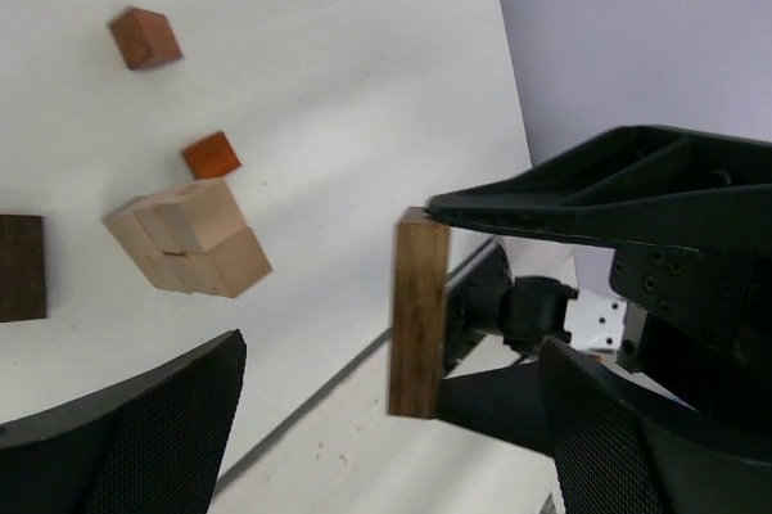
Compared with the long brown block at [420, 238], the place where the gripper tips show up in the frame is lower.
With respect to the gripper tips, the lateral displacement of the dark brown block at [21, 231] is 21.2 cm left.
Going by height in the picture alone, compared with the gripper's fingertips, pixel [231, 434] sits lower.
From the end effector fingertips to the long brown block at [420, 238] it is 3.3 cm.
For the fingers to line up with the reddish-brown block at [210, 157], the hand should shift 14.3 cm left.
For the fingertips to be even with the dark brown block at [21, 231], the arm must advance 11.3 cm.
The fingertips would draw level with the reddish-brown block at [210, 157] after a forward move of 21.9 cm.
